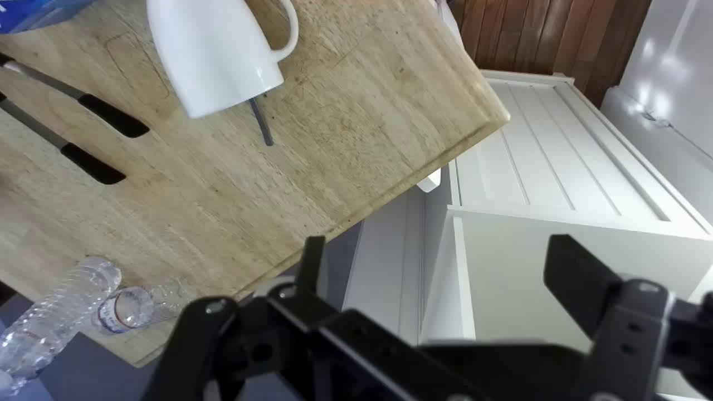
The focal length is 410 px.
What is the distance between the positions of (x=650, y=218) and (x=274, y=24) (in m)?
0.593

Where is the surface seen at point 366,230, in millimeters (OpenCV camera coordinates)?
(19, 71, 1073)

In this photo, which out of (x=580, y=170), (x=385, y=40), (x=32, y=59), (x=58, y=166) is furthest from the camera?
(x=580, y=170)

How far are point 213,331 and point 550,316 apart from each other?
2.309 feet

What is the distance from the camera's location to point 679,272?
0.607 meters

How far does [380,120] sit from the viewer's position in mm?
436

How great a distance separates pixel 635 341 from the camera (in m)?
0.083

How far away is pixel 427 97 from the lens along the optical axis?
0.416m

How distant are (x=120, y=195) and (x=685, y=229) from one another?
785 millimetres

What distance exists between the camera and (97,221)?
0.576 metres

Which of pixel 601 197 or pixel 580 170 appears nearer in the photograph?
pixel 601 197

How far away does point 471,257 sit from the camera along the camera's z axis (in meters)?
0.633

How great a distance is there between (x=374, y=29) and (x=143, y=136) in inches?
11.85

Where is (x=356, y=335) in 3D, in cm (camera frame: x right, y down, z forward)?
(-0.1, 2.9, 8.9)

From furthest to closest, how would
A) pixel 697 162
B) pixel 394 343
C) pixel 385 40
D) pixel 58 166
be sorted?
pixel 697 162
pixel 58 166
pixel 385 40
pixel 394 343

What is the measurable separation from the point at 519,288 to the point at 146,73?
1.976ft

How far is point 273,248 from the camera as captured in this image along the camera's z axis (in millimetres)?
559

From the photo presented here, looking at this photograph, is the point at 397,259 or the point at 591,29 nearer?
the point at 397,259

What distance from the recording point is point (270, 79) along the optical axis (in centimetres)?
36.5

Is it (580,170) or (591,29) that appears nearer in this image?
(580,170)

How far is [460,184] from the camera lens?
655 millimetres

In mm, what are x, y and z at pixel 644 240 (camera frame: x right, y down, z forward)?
(407, 54, 585)
